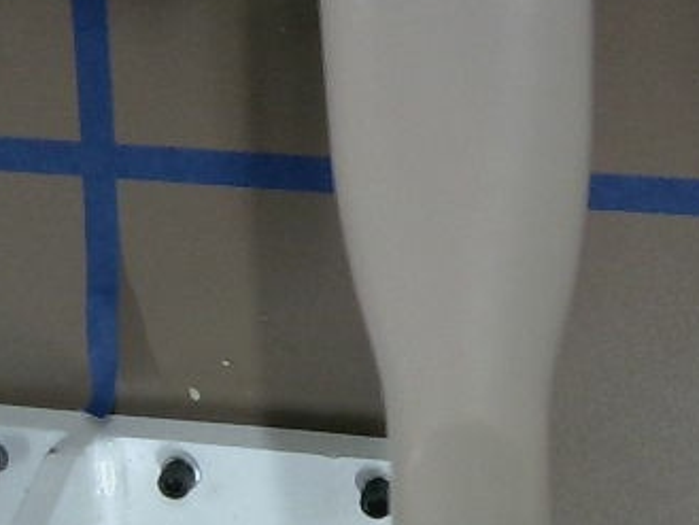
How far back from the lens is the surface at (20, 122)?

Roughly 28.3 centimeters

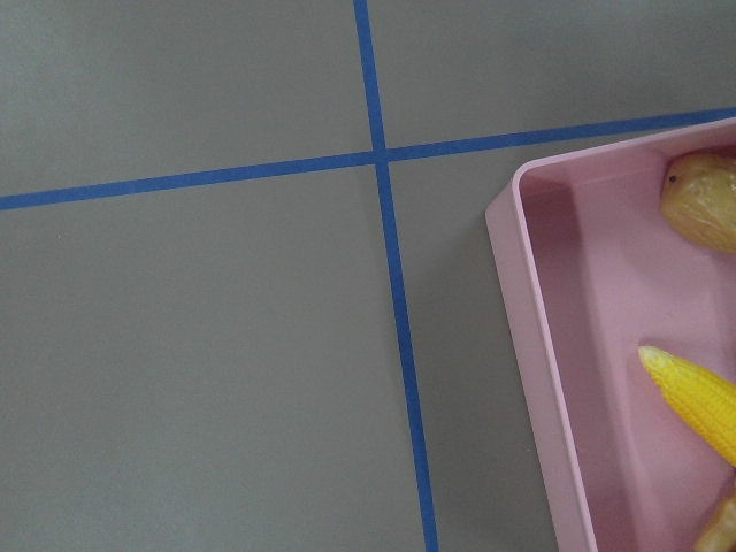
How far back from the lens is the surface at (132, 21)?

Roughly 40.4 centimeters

